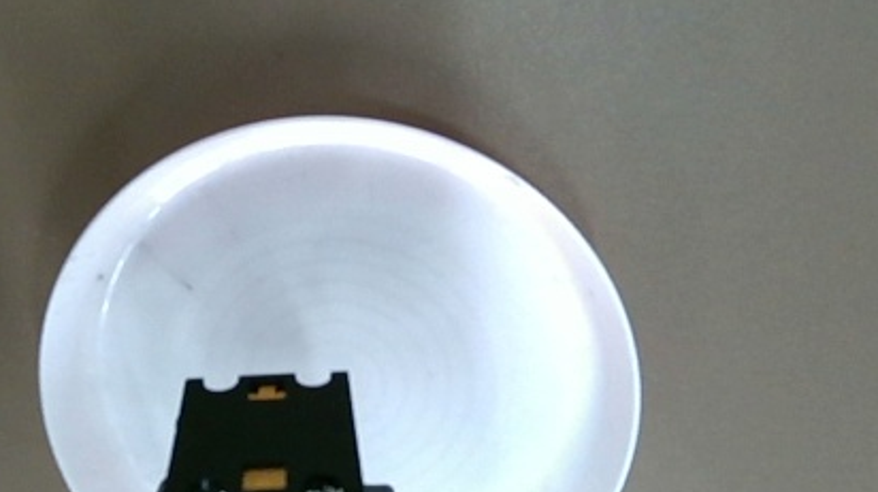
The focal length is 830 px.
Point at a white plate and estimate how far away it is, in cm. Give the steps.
Pixel: (307, 246)
Opposite edges: (50, 308), (637, 390)
Size in the image = √((637 − 50)² + (390 − 308)²) = 593 px
Actual size ≈ 17.8 cm
Depth = focal length × actual size ÷ size in the image = 830 × 17.8 ÷ 593 = 24.9 cm
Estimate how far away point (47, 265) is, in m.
0.264
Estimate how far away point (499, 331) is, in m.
0.251
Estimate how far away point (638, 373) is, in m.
0.237
